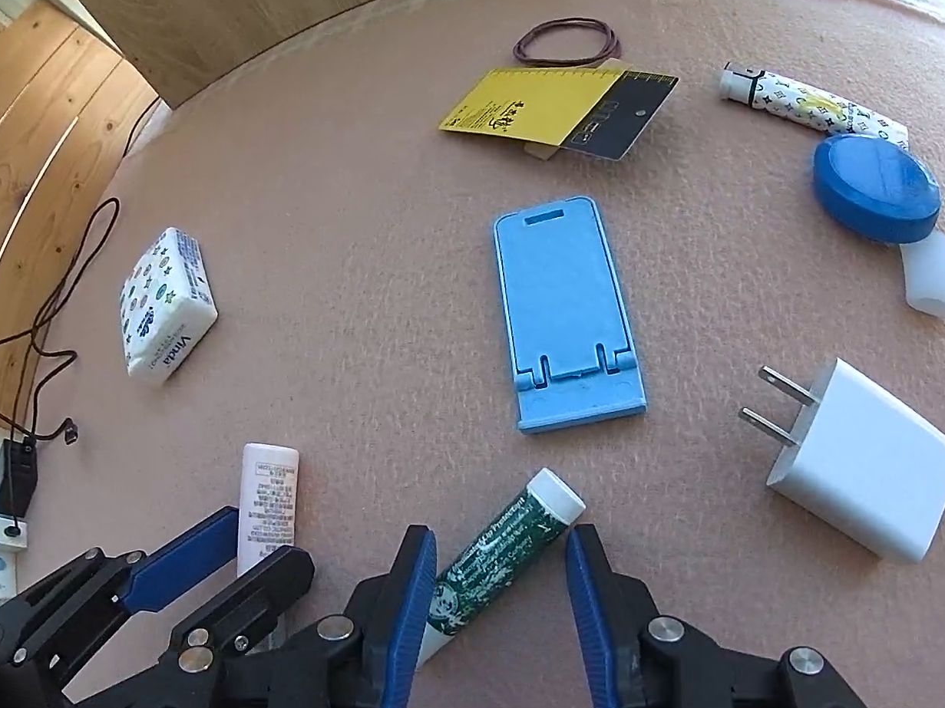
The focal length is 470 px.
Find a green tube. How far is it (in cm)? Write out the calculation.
Position in the image: (490, 572)
Endpoints: (467, 547), (507, 587)
Apparent span = √((507 - 467)² + (587 - 547)²) = 57 px
True span ≈ 1.5 cm
Distance = focal length × true span / apparent span = 470 × 1.5 / 57 = 12.4 cm
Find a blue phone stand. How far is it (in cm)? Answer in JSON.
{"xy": [566, 315], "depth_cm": 13.7}
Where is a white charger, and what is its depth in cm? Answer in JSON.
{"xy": [862, 461], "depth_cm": 8.6}
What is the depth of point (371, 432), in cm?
15.3
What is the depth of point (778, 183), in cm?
12.9
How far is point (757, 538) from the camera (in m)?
0.110
